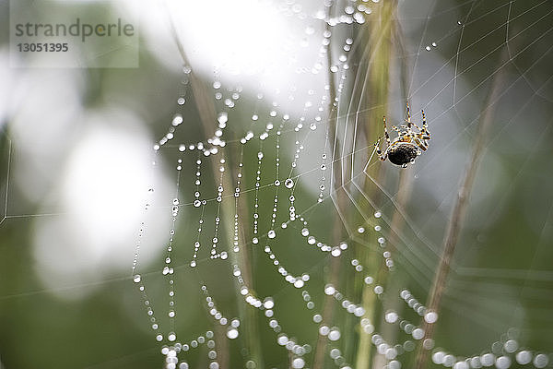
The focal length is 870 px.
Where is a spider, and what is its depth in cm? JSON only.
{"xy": [405, 142], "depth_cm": 19.9}
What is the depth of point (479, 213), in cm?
26.5
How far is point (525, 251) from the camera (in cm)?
26.7
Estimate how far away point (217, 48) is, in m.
0.210
